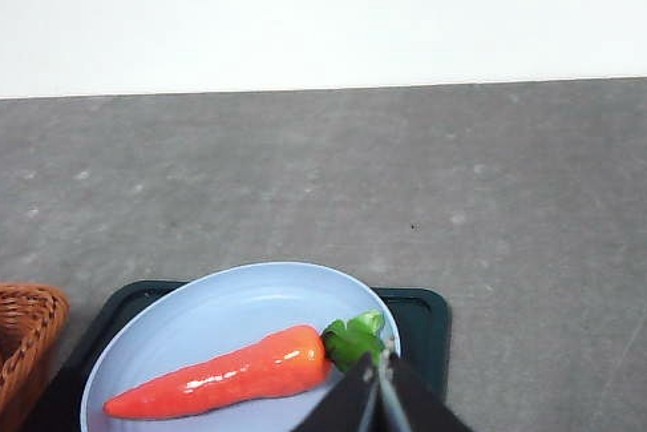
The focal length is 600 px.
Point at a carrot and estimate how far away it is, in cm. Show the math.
Pixel: (286, 363)
Endpoints: (123, 417), (377, 332)
Size in pixels = √((377 - 123)² + (417 - 332)²) = 268 px
True size ≈ 16.3 cm
Distance = focal length · true size / size in pixels = 600 · 16.3 / 268 = 36.5 cm
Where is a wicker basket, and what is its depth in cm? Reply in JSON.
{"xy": [24, 317], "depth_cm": 40.3}
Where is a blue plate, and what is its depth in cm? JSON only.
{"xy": [222, 313], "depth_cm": 44.3}
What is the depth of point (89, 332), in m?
0.447
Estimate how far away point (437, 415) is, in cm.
9.9
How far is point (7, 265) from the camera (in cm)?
53.6
